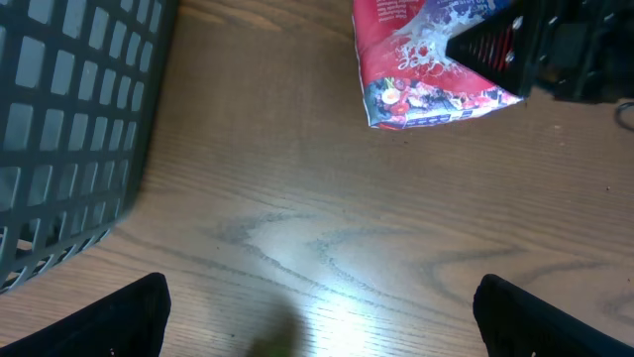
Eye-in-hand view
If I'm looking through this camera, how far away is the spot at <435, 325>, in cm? 34.0 cm.
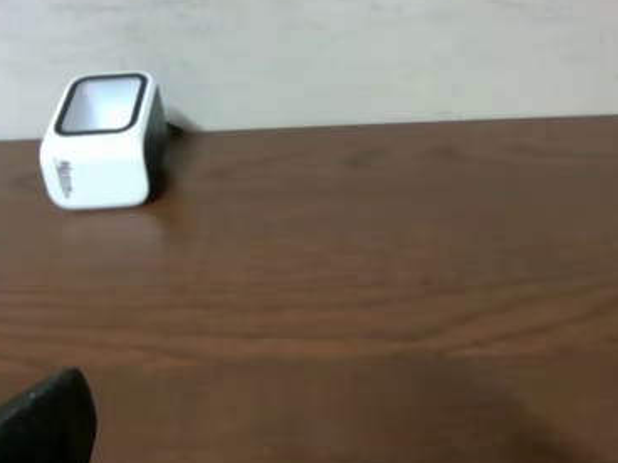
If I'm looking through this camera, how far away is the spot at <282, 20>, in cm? 55.4 cm.
